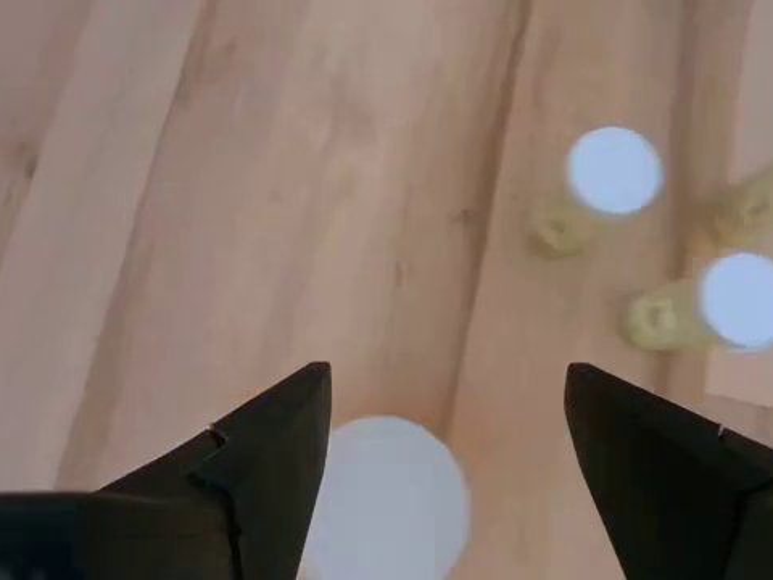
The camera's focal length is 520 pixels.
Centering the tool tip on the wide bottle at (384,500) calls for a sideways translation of 1.7 cm to the left.
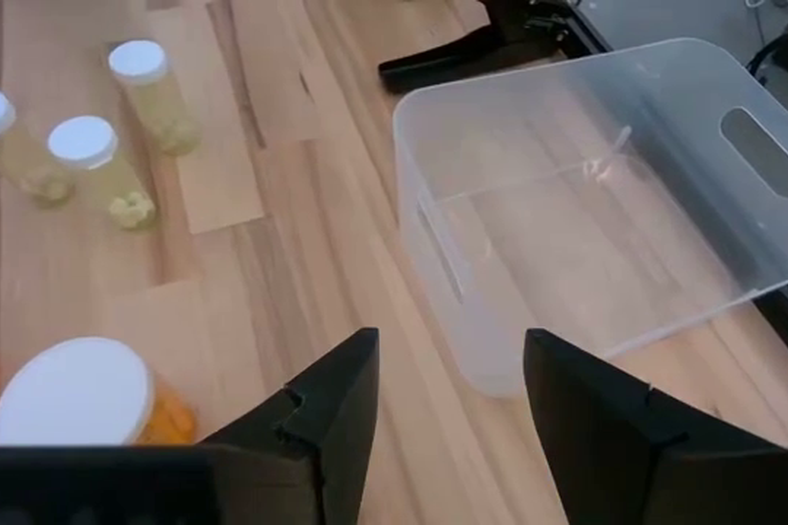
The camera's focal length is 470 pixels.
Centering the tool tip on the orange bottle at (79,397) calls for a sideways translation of 12.1 cm to the left.
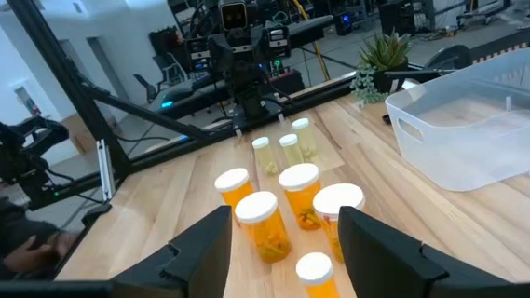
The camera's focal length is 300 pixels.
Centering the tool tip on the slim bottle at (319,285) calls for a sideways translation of 3.1 cm to the right.
